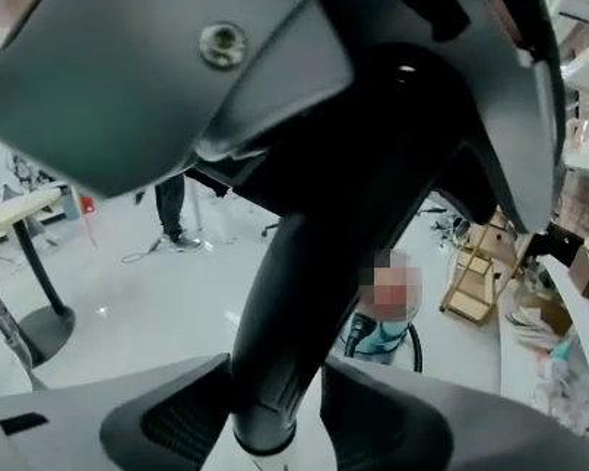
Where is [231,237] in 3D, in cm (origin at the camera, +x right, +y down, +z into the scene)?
(-58.2, 1.8, 199.7)

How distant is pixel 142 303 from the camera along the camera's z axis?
3.715 feet

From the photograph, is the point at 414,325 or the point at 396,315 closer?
the point at 396,315

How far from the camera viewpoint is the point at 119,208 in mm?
2801

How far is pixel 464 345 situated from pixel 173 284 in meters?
1.78

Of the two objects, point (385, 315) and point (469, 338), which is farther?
point (469, 338)

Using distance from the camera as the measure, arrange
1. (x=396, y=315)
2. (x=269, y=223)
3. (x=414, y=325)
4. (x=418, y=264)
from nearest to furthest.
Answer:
(x=396, y=315)
(x=414, y=325)
(x=418, y=264)
(x=269, y=223)

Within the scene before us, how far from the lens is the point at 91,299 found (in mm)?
1100

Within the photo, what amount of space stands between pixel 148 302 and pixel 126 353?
1.285 feet

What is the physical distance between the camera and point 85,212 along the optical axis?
2638mm

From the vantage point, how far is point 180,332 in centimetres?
97.7

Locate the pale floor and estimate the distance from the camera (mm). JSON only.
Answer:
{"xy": [101, 307], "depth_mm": 1049}

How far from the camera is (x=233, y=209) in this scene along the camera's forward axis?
2707 mm

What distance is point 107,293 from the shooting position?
1170 mm

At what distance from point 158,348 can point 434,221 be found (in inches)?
116.05

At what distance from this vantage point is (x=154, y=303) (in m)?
1.15

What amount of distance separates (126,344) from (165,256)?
896 millimetres

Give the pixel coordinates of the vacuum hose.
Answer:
(313, 280)

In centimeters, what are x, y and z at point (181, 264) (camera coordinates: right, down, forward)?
(-86.0, 21.3, 155.7)
